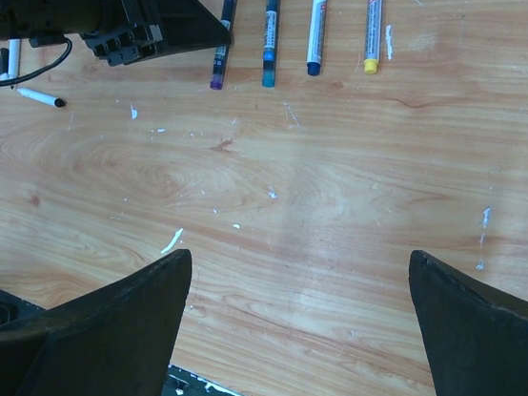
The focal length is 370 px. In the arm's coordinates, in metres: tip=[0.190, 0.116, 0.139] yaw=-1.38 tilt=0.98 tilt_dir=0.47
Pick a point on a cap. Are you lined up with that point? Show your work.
Cap: at (369, 63)
Where the gripper would land if it went straight down: (361, 245)
Gap right in the picture ≈ 0.010 m
Gap up in the picture ≈ 0.130 m
Picture right, in the arm's axes = (cos(yaw), sin(yaw)) = (cos(-1.38), sin(-1.38)) = (0.190, -0.982)
Picture up, in the arm's axes = (-sin(yaw), cos(yaw)) = (0.982, 0.190)
Move = gap right × picture right + gap up × picture up = 0.010 × (0.190, -0.982) + 0.130 × (0.982, 0.190) = (0.130, 0.015) m
New position = tip + move = (0.190, 0.116) + (0.130, 0.015) = (0.320, 0.131) m
Distance to move = √(0.130² + 0.015²) = 0.131 m
Lined up (within 0.02 m)? 0.131 ≥ 0.02, so no
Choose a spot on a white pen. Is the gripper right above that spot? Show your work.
White pen: at (32, 94)
Where the gripper would land if it went straight down: (361, 245)
Gap right in the picture ≈ -0.380 m
Gap up in the picture ≈ 0.166 m
Picture right, in the arm's axes = (cos(yaw), sin(yaw)) = (cos(-1.38), sin(-1.38)) = (0.190, -0.982)
Picture up, in the arm's axes = (-sin(yaw), cos(yaw)) = (0.982, 0.190)
Move = gap right × picture right + gap up × picture up = -0.380 × (0.190, -0.982) + 0.166 × (0.982, 0.190) = (0.091, 0.405) m
New position = tip + move = (0.190, 0.116) + (0.091, 0.405) = (0.281, 0.521) m
Distance to move = √(0.091² + 0.405²) = 0.415 m
Lined up (within 0.02 m)? 0.415 ≥ 0.02, so no
